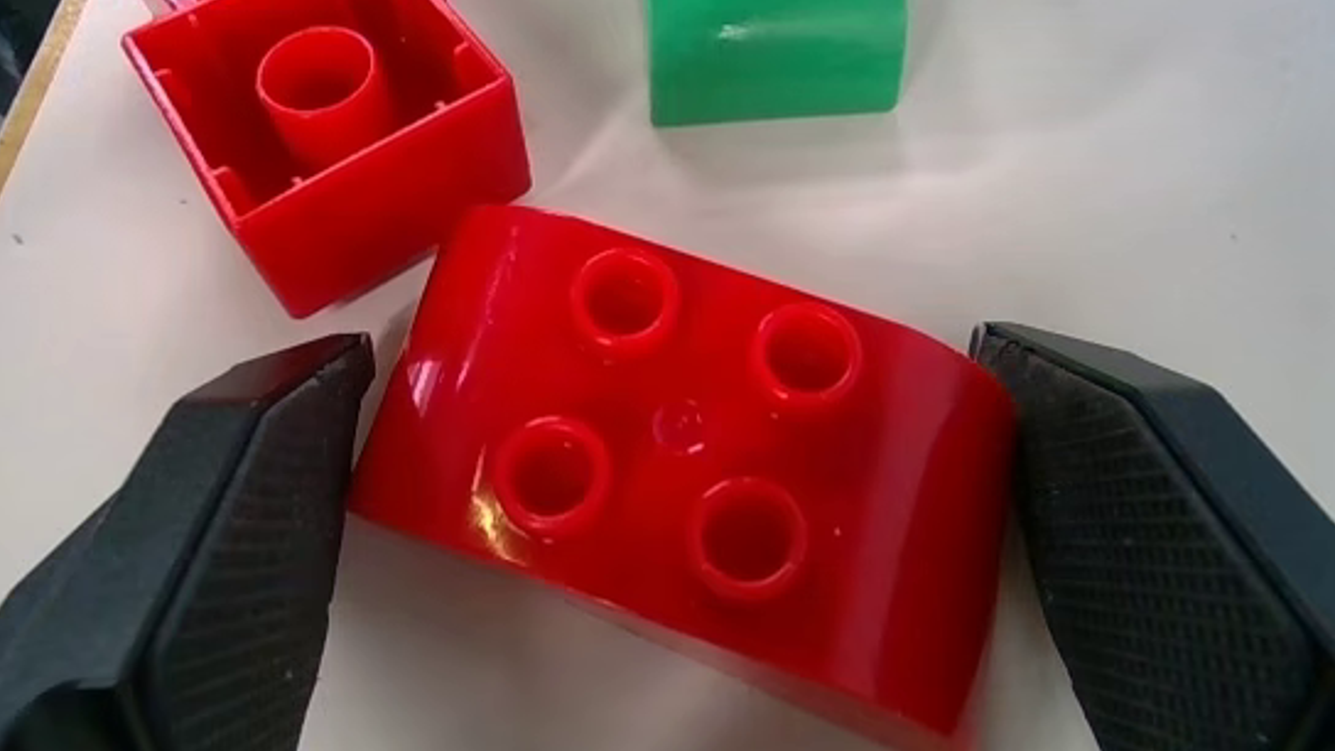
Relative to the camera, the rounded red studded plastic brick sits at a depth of 7.6 cm.
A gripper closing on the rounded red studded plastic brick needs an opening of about 2.9 cm.
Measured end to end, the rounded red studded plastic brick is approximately 5.5 cm.
